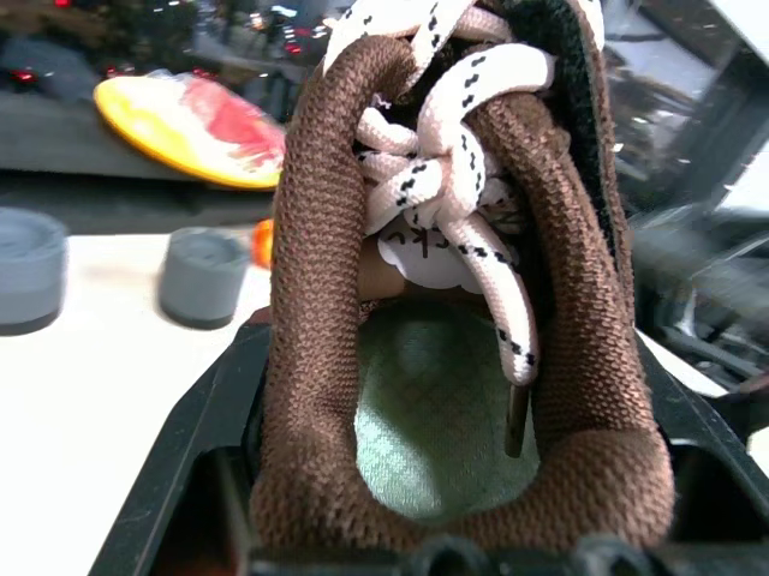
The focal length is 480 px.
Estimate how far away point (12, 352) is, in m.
0.272
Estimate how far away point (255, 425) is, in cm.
6.4
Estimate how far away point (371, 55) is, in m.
0.062
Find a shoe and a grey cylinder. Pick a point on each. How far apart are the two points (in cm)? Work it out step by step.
Shoe: at (369, 432), depth: about 9.1 cm
Grey cylinder: at (207, 261), depth: about 33.7 cm
Difference in the image plane: about 13.2 cm
Depth difference = 33.7 - 9.1 = 24.6 cm
Straight-line distance = sqrt(difference in the image plane^2 + depth difference^2) = sqrt(13.2^2 + 24.6^2) = 27.9 cm
